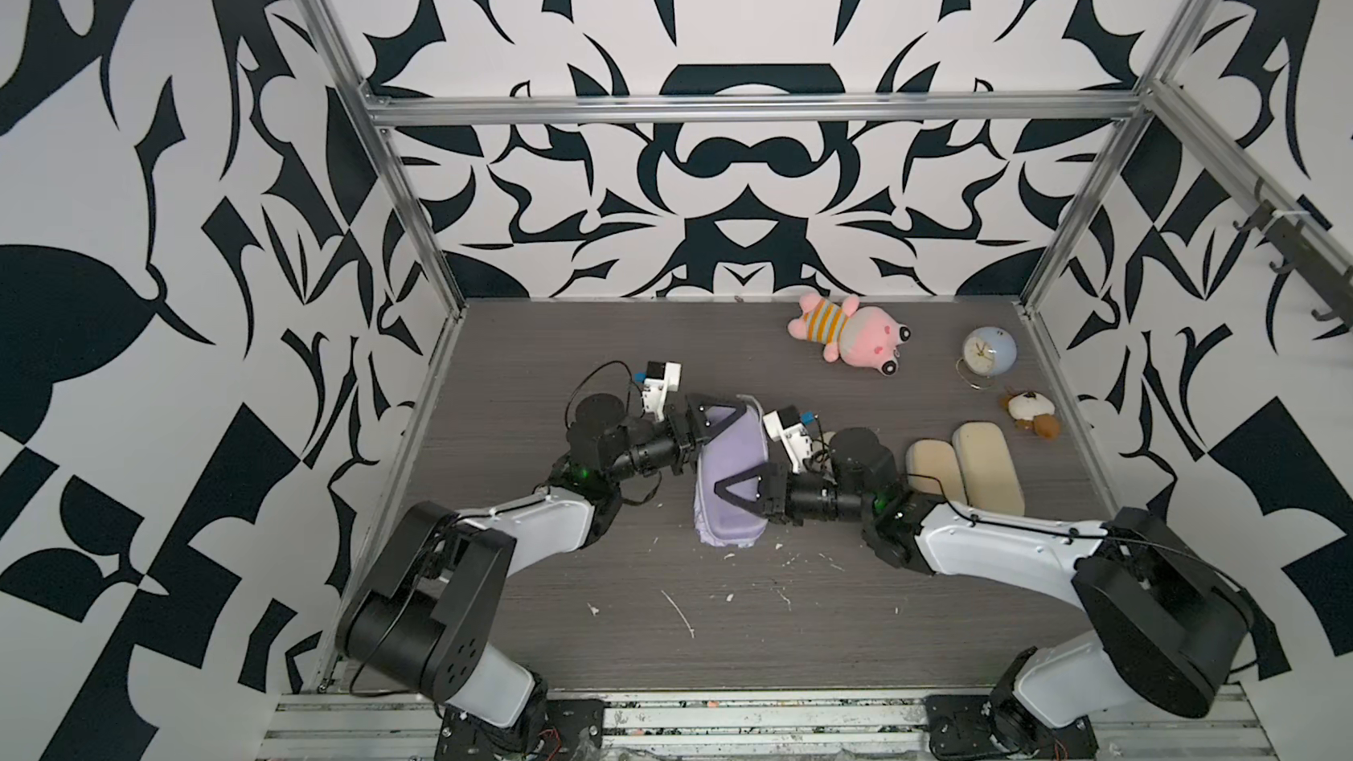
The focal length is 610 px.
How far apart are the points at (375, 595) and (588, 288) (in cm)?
84.7
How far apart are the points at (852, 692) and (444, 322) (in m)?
1.02
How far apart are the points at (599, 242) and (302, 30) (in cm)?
52.5
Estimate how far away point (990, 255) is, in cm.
119.8
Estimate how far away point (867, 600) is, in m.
0.86
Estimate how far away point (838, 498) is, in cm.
71.3
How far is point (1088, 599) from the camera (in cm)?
45.9
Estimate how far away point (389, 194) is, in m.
1.04
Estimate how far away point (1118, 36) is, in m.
0.89
